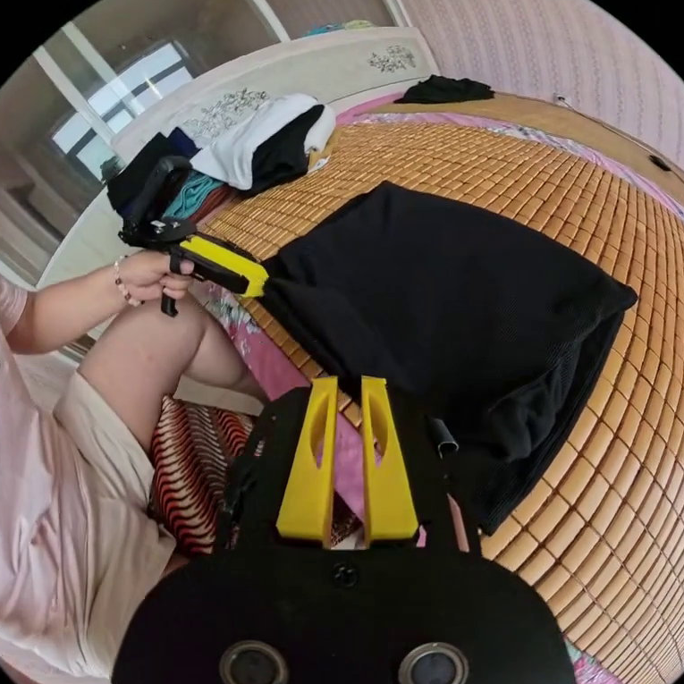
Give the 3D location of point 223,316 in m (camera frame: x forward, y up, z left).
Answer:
(0.416, 0.048, 0.210)

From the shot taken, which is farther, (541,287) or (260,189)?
(260,189)

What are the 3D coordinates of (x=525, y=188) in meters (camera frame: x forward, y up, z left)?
(0.321, 0.278, -0.309)

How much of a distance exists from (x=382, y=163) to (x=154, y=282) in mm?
511

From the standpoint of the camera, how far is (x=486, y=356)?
0.615ft

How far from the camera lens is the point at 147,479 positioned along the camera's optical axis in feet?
0.788

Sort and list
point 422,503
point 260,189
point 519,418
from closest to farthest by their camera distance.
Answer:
point 422,503
point 519,418
point 260,189

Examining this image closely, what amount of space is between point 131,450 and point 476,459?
0.389 meters

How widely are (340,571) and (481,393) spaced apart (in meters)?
0.174

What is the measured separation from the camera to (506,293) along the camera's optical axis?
0.210m

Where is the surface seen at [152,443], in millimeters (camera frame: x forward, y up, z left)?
(280, -135, 276)

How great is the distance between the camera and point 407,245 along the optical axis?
0.959 feet

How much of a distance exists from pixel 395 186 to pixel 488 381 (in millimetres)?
340

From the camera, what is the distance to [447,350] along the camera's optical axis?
0.206 metres

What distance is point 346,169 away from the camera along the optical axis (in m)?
0.525

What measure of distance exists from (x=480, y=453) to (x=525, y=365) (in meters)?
0.078

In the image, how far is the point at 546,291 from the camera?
19.5 cm

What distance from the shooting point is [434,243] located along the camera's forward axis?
11.08 inches

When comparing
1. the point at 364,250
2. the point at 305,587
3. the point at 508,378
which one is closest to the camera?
the point at 305,587

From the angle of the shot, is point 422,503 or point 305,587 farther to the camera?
point 422,503

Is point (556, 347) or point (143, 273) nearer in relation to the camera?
point (556, 347)

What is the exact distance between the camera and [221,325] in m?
0.487

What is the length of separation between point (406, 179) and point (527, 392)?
1.447ft
